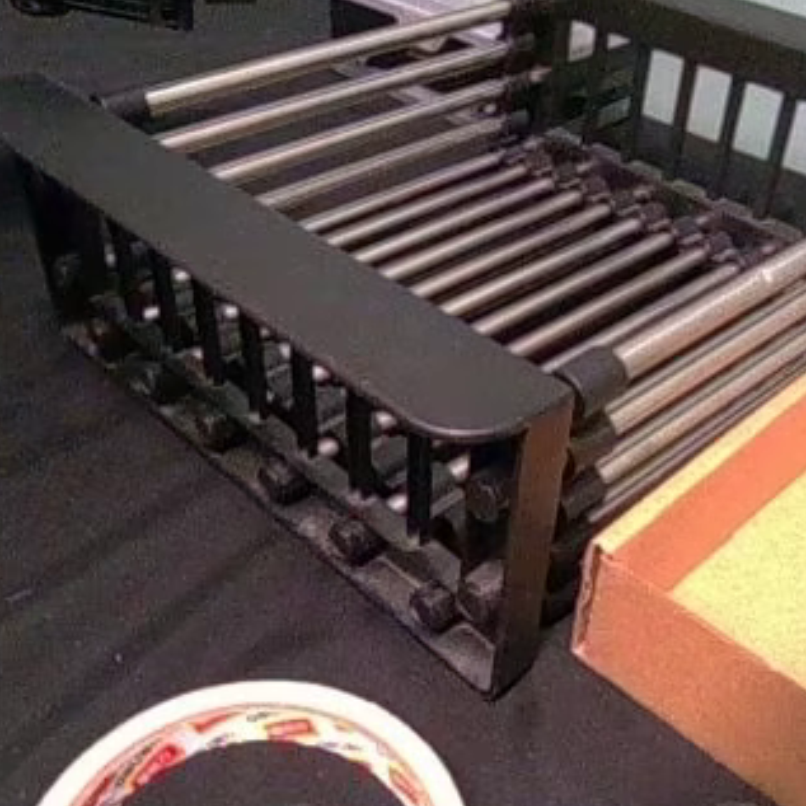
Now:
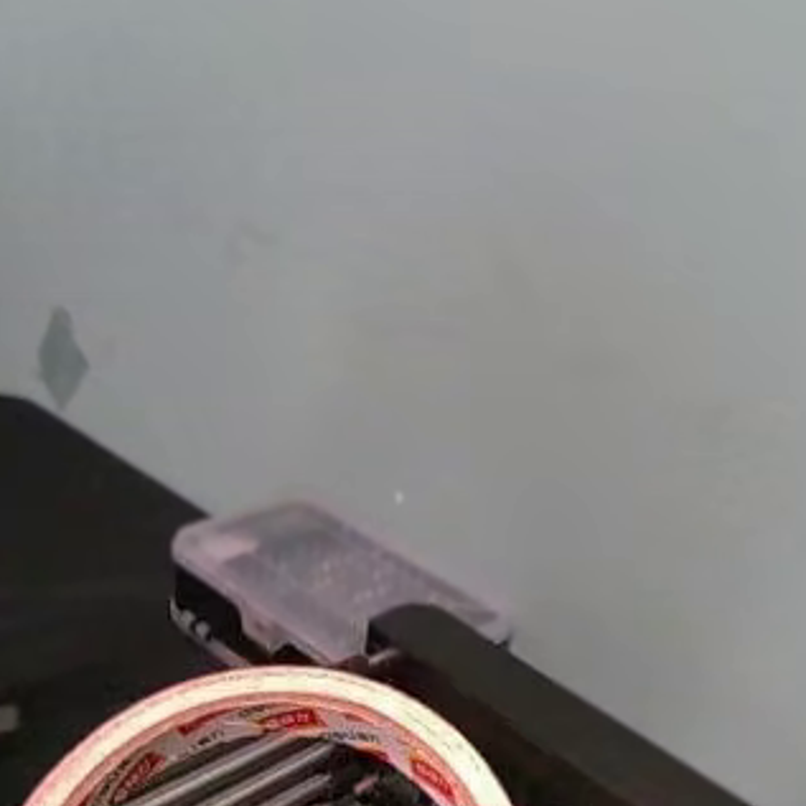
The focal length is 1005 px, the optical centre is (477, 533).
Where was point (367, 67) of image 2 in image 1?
out of view
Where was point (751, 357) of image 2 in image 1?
out of view
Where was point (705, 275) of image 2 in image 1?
out of view
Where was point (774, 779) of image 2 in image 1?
out of view
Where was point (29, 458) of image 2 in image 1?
out of view
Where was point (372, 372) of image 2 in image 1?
out of view
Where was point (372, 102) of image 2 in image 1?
out of view
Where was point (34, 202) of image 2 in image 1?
out of view
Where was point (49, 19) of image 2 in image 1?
out of view
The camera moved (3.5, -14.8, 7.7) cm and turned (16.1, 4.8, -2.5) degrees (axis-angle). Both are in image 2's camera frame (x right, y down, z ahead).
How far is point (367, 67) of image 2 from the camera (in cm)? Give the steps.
Same point in image 1: out of view, so can't triangulate
Estimated depth: about 46.1 cm
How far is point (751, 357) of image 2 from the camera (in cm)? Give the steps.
Same point in image 1: out of view, so can't triangulate
Estimated depth: about 36.7 cm
